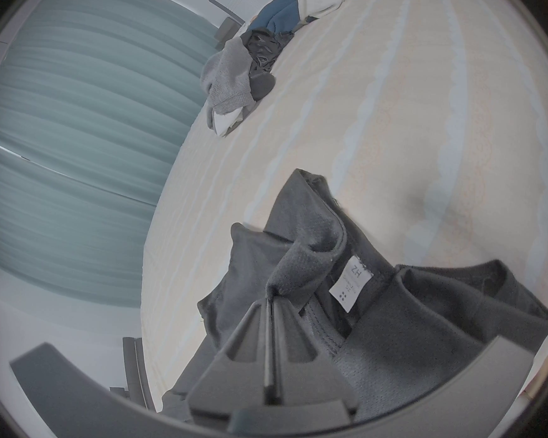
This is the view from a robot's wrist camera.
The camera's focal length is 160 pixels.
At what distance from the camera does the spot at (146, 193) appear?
Roughly 121.9 centimeters.
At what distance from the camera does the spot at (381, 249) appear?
Roughly 9.1 centimeters.
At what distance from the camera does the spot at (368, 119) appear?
Roughly 11.3 centimeters.
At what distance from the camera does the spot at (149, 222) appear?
Roughly 134.5 centimeters.
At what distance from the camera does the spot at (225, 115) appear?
Roughly 27.9 centimeters.
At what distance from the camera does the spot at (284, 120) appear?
Roughly 19.4 centimeters.
